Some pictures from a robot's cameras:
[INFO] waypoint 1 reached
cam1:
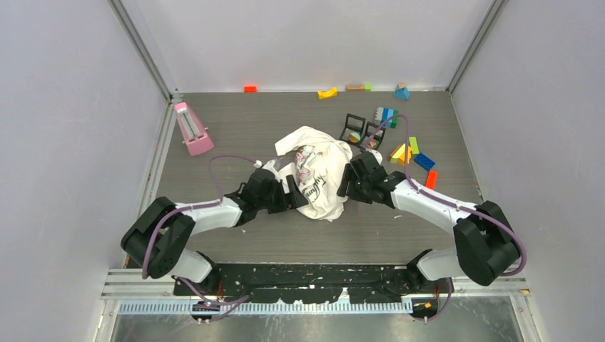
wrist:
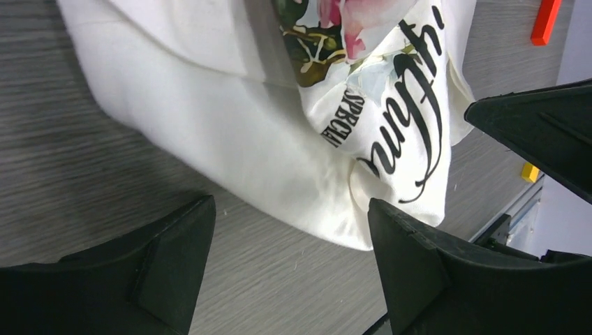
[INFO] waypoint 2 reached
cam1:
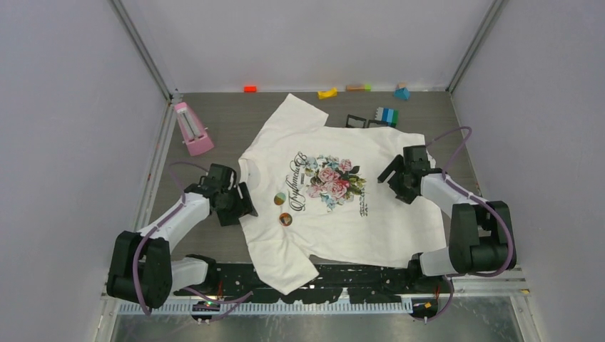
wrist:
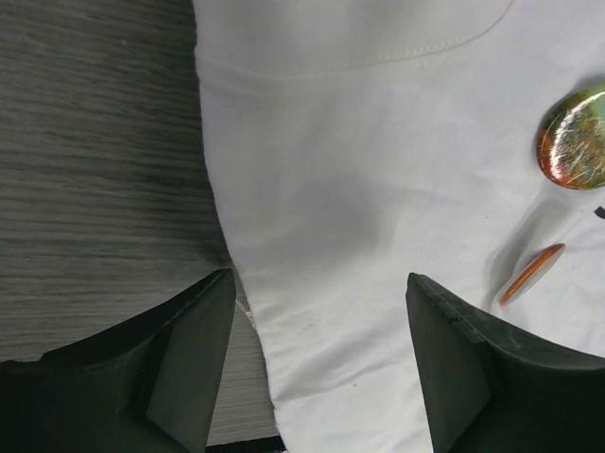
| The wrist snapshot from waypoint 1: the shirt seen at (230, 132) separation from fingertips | 45 mm |
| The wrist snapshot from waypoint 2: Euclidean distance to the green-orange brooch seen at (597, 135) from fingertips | 124 mm |
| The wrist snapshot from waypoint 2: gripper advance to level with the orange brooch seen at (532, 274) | 28 mm |
